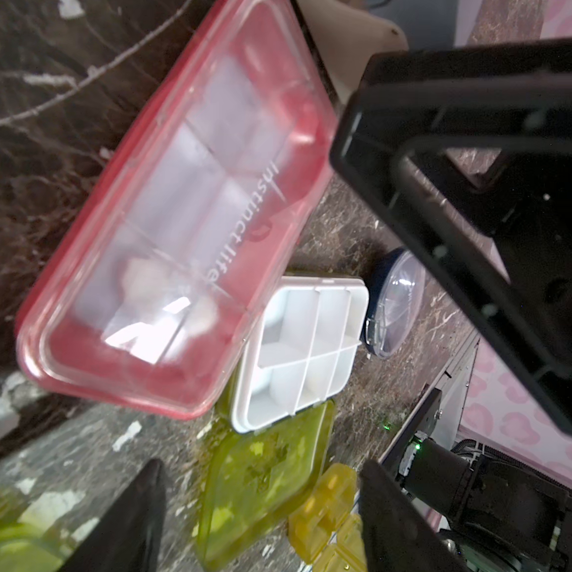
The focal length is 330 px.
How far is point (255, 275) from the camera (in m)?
0.118
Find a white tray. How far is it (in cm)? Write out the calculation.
Position in the image: (300, 348)
Endpoints: (281, 418), (320, 278)
Size in pixels = √((320 - 281)² + (418 - 278)²) = 145 px
Physical size ≈ 6.6 cm
Distance = focal length × physical size / size in pixels = 330 × 6.6 / 145 = 15.0 cm
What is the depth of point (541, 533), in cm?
29.0
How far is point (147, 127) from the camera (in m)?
0.080
